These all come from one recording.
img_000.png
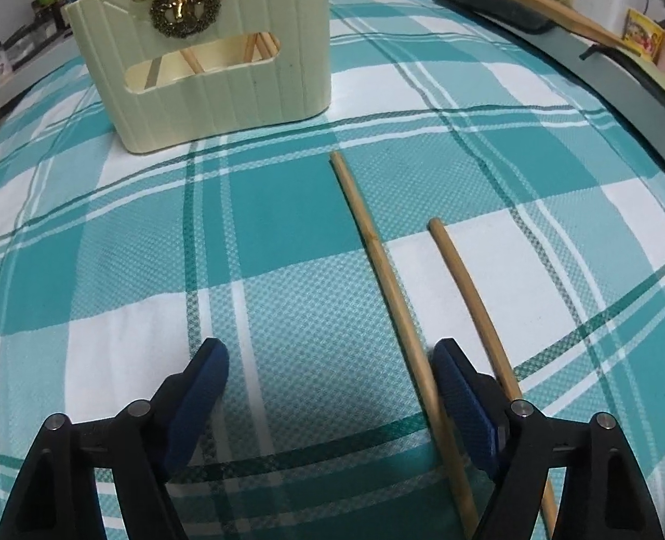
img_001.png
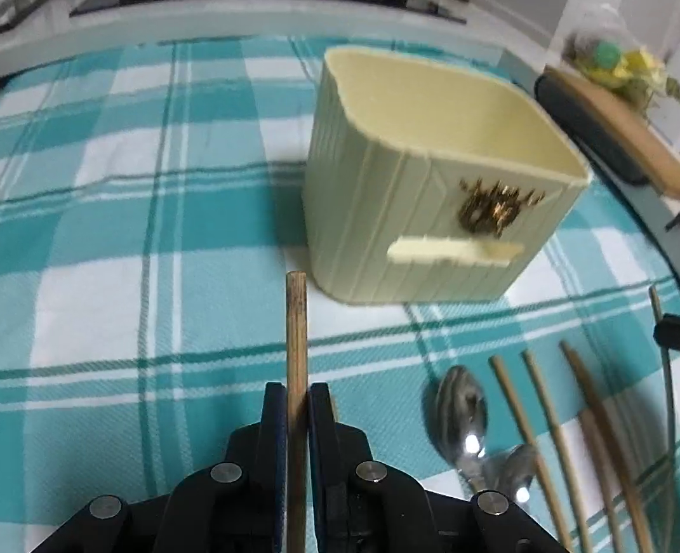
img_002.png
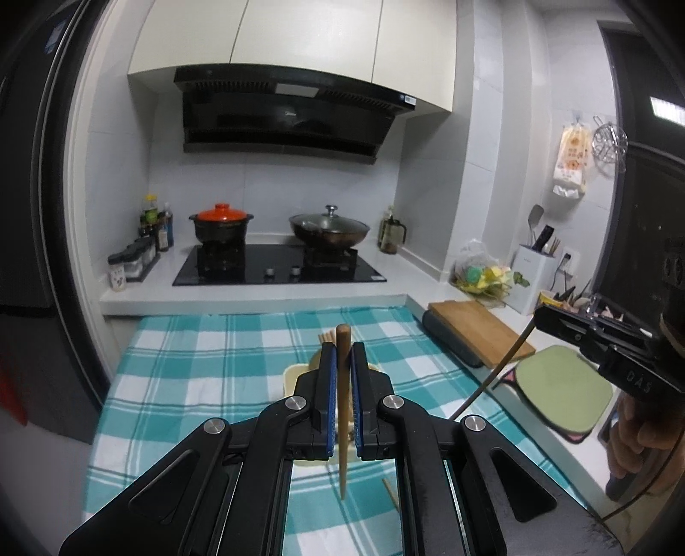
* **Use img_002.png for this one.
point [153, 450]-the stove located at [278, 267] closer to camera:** Point [153, 450]
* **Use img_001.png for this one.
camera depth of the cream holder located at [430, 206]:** 192 mm
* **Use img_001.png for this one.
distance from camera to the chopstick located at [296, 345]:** 130 mm
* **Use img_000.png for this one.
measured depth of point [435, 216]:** 152 mm
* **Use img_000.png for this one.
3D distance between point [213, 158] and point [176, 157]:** 29 mm
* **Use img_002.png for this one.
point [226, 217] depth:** 841 mm
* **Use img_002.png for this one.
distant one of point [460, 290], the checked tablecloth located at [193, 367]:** Point [460, 290]
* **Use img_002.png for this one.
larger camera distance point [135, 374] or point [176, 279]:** Point [176, 279]
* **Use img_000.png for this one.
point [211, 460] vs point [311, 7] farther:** Point [311, 7]
